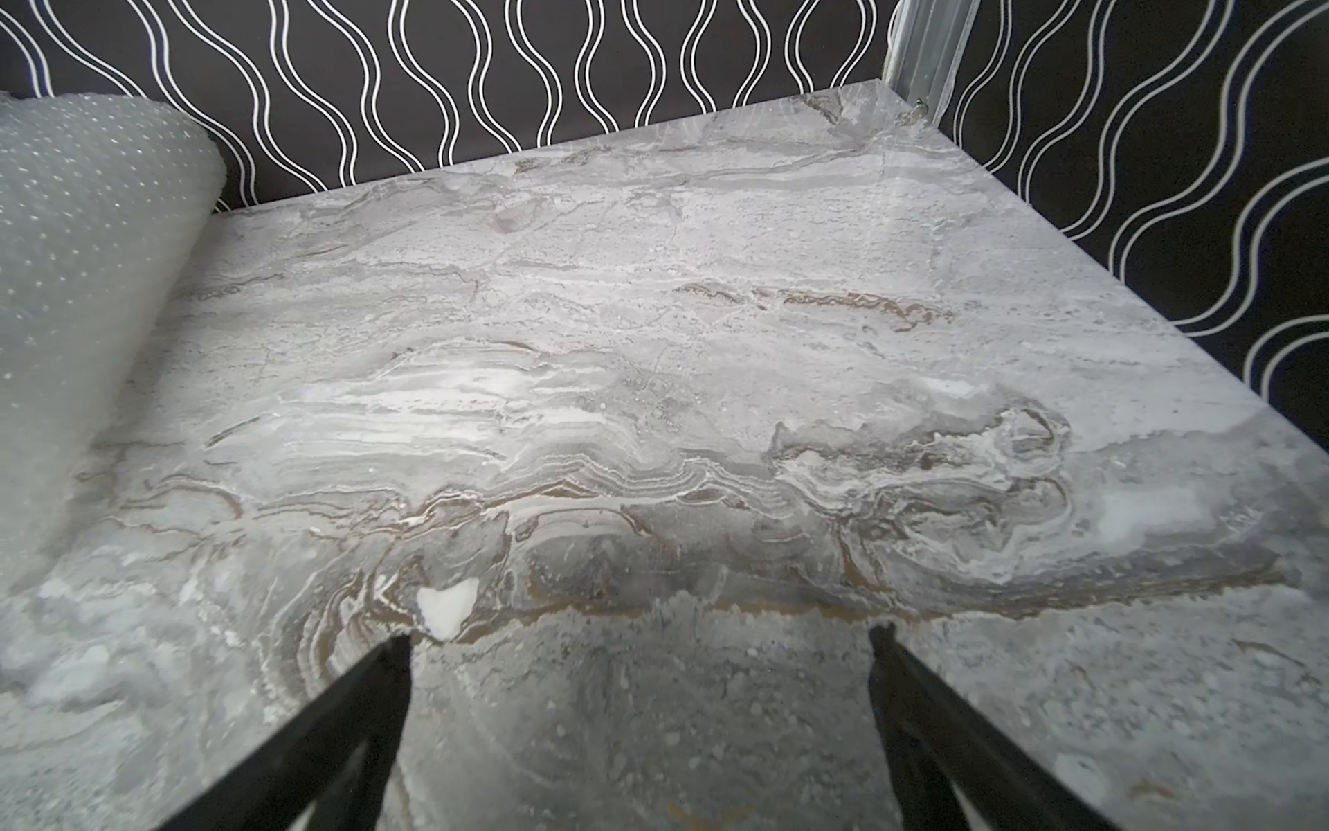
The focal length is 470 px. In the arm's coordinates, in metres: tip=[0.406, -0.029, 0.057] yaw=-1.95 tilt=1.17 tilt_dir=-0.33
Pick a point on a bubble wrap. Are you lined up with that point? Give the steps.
Bubble wrap: at (113, 171)
Going straight down, the gripper lands at: (666, 717)
Offset right in the picture ≈ -0.299 m
Offset up in the picture ≈ 0.232 m
Picture right, in the arm's axes = (cos(yaw), sin(yaw)) = (cos(-1.95), sin(-1.95)) = (-0.370, -0.929)
Picture up, in the arm's axes = (-sin(yaw), cos(yaw)) = (0.929, -0.370)
Move = offset right × picture right + offset up × picture up = -0.299 × (-0.370, -0.929) + 0.232 × (0.929, -0.370) = (0.326, 0.192) m
Goal = tip + move = (0.406, -0.029) + (0.326, 0.192) = (0.732, 0.163) m
Distance to move = √(0.326² + 0.192²) = 0.378 m
Lined up (within 0.02 m)? 0.378 ≥ 0.02, so no
